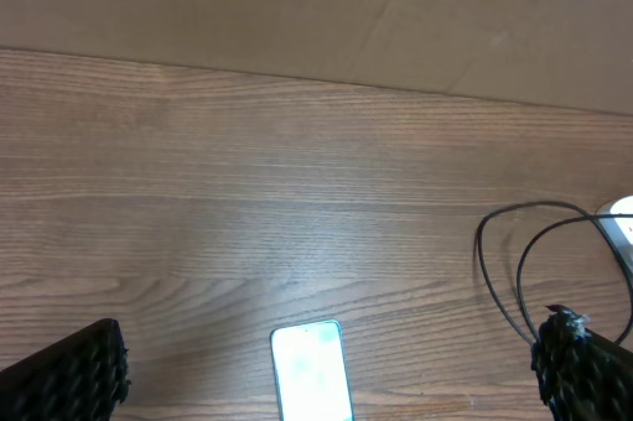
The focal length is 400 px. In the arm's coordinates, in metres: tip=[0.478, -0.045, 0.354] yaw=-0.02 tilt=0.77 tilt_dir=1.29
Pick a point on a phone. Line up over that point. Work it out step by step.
Phone: at (314, 394)
Going straight down, the gripper lands at: (235, 319)
Offset right in the image ≈ 0.085 m
Offset up in the image ≈ -0.076 m
Image right, in the arm's axes = (cos(yaw), sin(yaw)) = (cos(-0.02), sin(-0.02)) = (1.000, -0.020)
Image up, in the arm's axes = (-sin(yaw), cos(yaw)) = (0.020, 1.000)
Move = offset right · image right + offset up · image up = 0.085 · (1.000, -0.020) + (-0.076) · (0.020, 1.000) = (0.083, -0.078) m
New position = tip + move = (0.478, -0.045) + (0.083, -0.078) = (0.561, -0.123) m
Length of the move = √(0.083² + (-0.078)²) = 0.114 m
Lined up before moving (within 0.02 m)? 0.114 ≥ 0.02, so no
